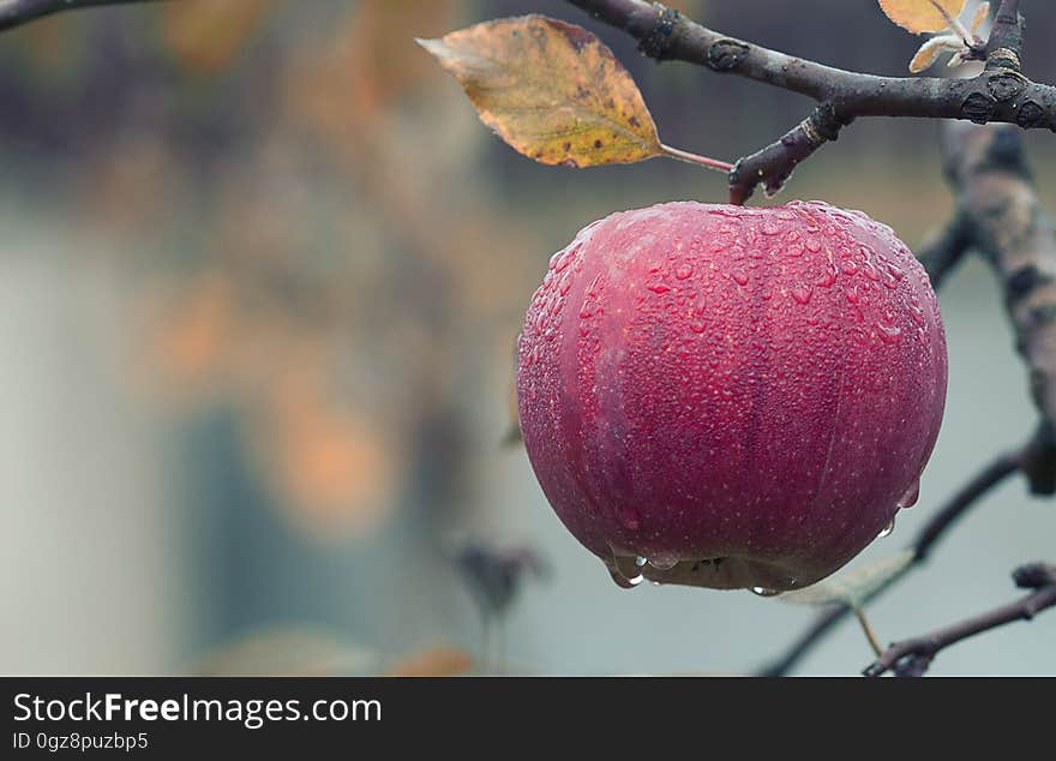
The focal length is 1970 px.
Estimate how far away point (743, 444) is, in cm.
35.4
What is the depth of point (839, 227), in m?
0.36
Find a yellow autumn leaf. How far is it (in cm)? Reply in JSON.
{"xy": [550, 90], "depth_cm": 36.0}
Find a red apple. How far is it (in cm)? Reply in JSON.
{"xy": [730, 389], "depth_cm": 35.0}
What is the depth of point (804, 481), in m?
0.36
